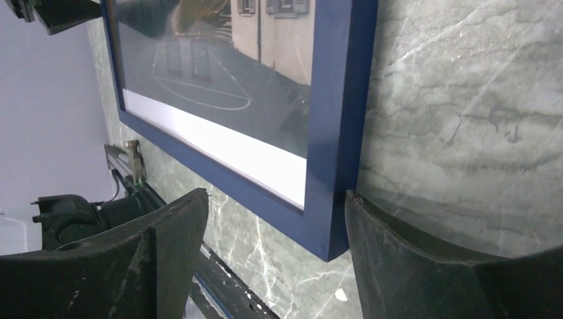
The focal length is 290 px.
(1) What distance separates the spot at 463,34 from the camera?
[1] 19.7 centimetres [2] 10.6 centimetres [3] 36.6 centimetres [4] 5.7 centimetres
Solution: [2]
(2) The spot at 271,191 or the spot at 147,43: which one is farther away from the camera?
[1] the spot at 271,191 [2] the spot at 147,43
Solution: [2]
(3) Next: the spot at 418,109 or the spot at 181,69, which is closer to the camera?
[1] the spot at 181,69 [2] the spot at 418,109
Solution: [2]
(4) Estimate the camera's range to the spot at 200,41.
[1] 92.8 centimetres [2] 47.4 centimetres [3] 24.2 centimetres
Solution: [3]
